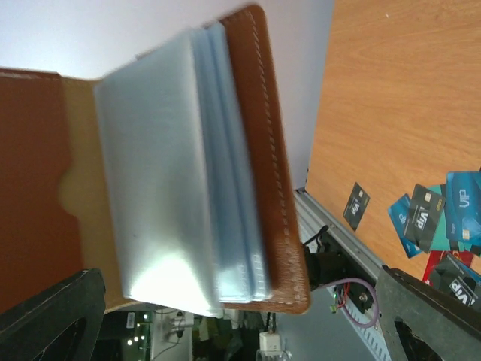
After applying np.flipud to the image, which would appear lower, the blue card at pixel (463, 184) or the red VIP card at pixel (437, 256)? the blue card
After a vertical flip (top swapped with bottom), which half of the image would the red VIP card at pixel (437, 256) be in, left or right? right
